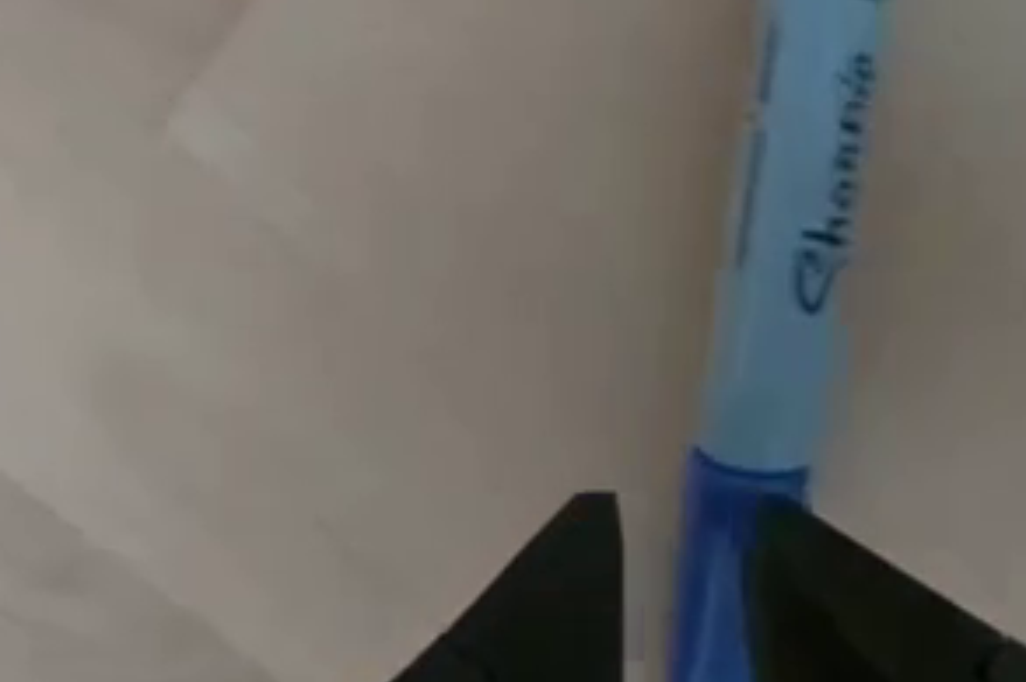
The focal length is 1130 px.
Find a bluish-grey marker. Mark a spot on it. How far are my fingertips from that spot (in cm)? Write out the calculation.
Where the fingertips would meet: at (675, 539), depth ≈ 10.9 cm
Bluish-grey marker: at (789, 285), depth ≈ 10.9 cm
Forward = object depth - fingertip depth = 10.9 - 10.9 = 0.0 cm
Right of the fingertips ≈ 1.1 cm
Down from the fingertips ≈ -2.4 cm
Total distance = √(forward² + right² + down²) = √(0.0² + 1.1² + (-2.4)²) = 2.6 cm
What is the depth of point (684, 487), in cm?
12.1
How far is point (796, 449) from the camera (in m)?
0.11
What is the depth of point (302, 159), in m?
0.12
